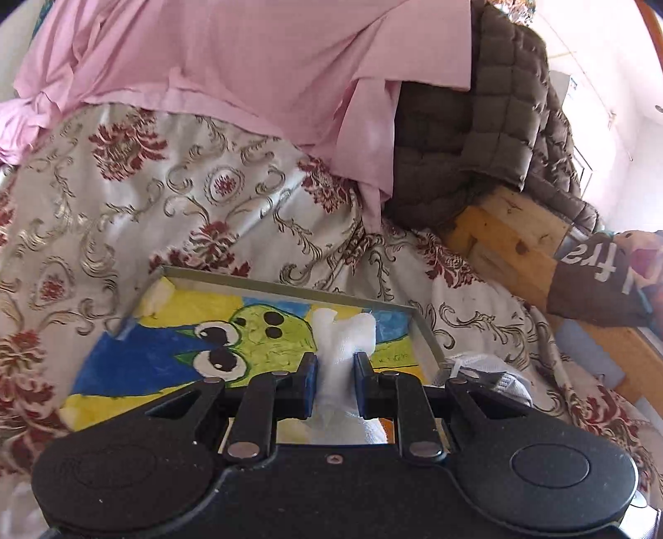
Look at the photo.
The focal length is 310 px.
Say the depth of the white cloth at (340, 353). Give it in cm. 14.0cm.
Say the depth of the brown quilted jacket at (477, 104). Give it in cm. 51.6cm.
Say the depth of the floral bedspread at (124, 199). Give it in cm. 35.1cm.
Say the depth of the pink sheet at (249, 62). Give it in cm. 65.0cm.
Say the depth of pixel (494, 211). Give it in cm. 56.5cm.
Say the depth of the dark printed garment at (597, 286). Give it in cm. 33.8cm.
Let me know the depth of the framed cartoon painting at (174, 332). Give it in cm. 31.0cm.
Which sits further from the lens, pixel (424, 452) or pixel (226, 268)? Pixel (226, 268).
